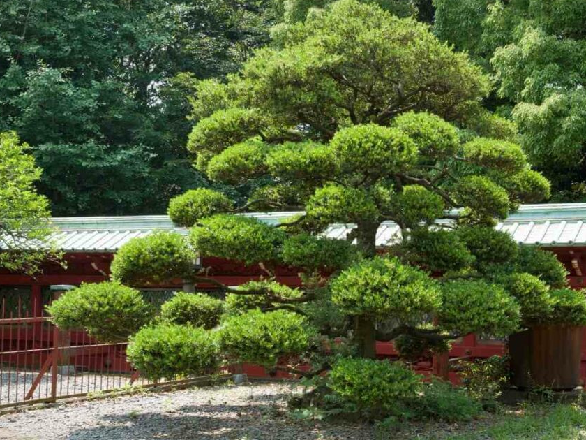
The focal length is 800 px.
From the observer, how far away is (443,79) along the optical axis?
30.0 feet

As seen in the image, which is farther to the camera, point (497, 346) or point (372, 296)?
point (497, 346)

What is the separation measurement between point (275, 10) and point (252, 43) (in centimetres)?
272

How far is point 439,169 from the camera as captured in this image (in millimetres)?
9637

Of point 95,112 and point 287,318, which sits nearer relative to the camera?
point 287,318

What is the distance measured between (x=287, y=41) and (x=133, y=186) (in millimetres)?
15939

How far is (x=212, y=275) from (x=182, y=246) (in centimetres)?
558

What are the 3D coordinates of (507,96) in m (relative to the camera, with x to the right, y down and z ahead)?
(4.68, -2.70, 17.48)

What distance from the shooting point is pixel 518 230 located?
12687mm

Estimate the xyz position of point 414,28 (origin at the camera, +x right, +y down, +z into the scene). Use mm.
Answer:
(1362, -2148, 9008)

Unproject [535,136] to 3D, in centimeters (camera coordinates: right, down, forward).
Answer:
(493, -170, 1633)

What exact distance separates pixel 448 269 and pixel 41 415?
542 centimetres

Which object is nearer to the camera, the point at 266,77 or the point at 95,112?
the point at 266,77

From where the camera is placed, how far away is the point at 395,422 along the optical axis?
8.48 meters

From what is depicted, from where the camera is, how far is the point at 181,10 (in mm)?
26238

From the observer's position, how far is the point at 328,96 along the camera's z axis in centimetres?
901

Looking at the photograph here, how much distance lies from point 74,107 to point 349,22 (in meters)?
16.1

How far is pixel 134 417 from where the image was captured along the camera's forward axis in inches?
386

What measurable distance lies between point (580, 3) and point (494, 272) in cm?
1022

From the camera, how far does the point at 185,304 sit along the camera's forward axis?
9.43 m

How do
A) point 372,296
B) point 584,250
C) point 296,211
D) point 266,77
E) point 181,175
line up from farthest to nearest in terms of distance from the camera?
point 181,175, point 296,211, point 584,250, point 266,77, point 372,296

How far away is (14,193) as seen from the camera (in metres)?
12.5

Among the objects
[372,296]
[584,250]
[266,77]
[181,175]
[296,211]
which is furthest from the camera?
[181,175]
